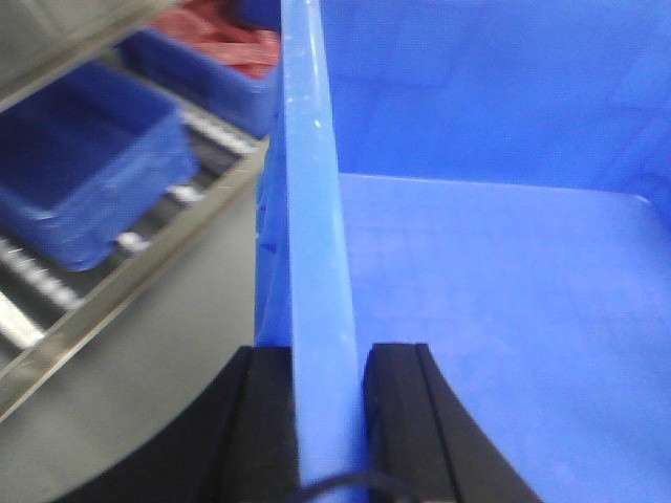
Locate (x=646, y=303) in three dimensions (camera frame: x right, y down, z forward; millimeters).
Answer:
(212, 49, 344)

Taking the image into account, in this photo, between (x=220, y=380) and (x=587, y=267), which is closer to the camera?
(x=220, y=380)

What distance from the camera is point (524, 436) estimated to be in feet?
0.94

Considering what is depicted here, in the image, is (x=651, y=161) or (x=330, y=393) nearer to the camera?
(x=330, y=393)

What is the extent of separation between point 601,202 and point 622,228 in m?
0.02

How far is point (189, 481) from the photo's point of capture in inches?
2.62

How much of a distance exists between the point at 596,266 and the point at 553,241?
1.24 inches

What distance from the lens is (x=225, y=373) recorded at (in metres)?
0.10

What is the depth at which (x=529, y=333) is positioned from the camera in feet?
1.07

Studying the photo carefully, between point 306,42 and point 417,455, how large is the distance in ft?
0.43

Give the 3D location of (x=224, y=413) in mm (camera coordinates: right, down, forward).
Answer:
(-16, 30, 84)

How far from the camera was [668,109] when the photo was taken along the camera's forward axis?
29.4 centimetres

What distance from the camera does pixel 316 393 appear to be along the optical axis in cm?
9.7

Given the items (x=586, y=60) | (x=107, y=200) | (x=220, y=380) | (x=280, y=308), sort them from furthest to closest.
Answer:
(x=107, y=200) → (x=586, y=60) → (x=280, y=308) → (x=220, y=380)

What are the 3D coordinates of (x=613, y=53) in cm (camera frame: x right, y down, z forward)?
(16.4, -9.9, 29.6)

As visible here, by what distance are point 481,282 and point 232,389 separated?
27.1cm

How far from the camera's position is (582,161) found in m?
0.37

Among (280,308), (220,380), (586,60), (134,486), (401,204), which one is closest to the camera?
(134,486)

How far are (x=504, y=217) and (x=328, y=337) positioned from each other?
0.971 ft

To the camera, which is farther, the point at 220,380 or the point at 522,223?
the point at 522,223

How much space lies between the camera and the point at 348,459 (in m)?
0.09

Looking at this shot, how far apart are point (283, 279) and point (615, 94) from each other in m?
0.28

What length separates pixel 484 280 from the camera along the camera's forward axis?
33.7 cm
